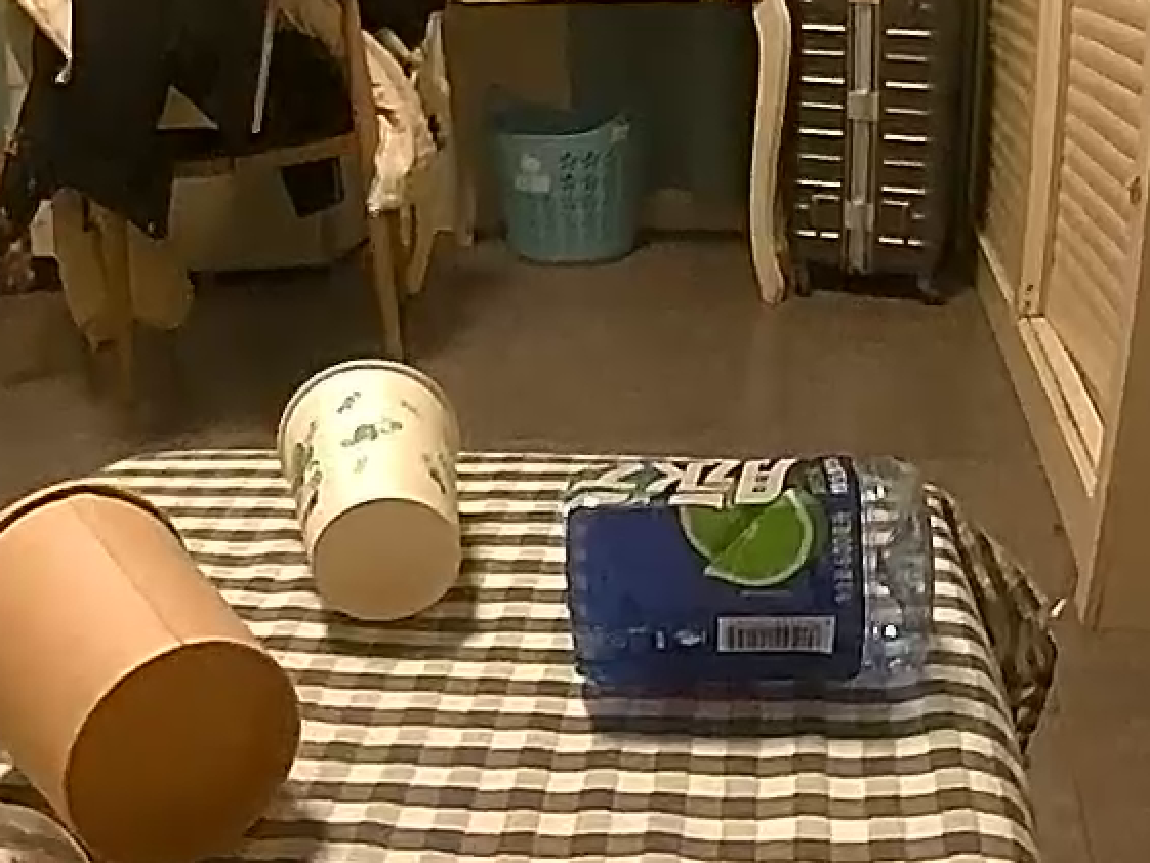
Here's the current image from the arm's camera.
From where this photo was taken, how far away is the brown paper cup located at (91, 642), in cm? 30.6 cm.
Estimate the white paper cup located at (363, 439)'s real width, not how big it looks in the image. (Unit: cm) 5.8 cm.
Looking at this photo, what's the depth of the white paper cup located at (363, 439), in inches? 17.5 in.
